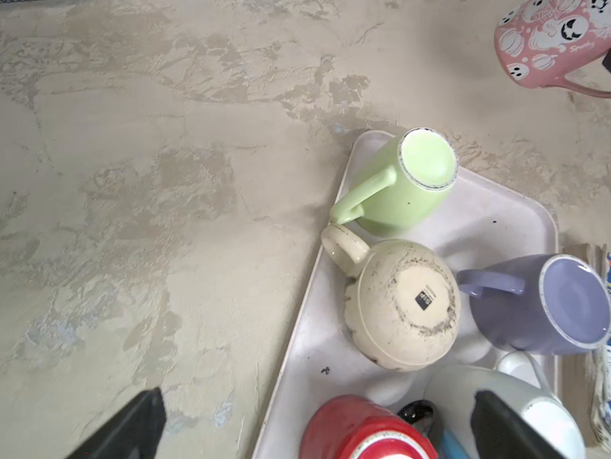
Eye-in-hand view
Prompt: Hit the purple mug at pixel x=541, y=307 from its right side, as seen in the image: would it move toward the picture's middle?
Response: yes

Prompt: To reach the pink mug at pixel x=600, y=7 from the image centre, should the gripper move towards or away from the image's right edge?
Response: towards

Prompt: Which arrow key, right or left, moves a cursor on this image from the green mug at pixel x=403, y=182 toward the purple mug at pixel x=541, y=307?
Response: right

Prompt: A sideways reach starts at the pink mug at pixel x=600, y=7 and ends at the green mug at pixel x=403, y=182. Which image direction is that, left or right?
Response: left

